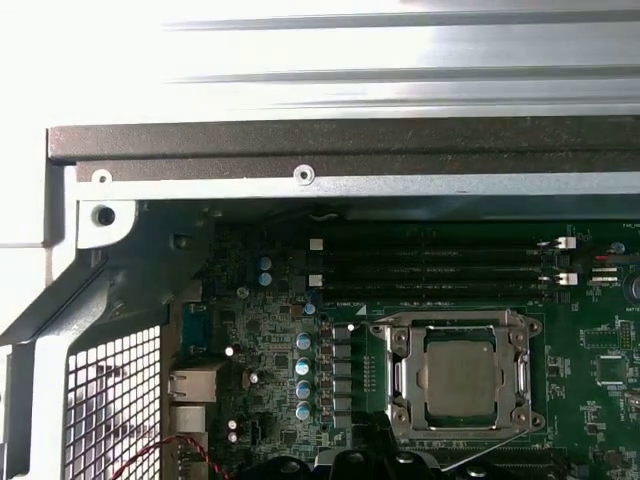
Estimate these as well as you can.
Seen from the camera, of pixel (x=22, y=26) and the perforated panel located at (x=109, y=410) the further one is pixel (x=22, y=26).
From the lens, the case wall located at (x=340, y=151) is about 9 centimetres away.
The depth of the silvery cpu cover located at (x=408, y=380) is 23 centimetres.
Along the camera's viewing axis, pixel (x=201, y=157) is 10 centimetres out.
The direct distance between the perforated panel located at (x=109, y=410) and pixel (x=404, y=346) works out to 16 centimetres.
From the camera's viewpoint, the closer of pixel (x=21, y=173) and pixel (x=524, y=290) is pixel (x=21, y=173).
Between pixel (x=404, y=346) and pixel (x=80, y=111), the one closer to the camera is pixel (x=404, y=346).
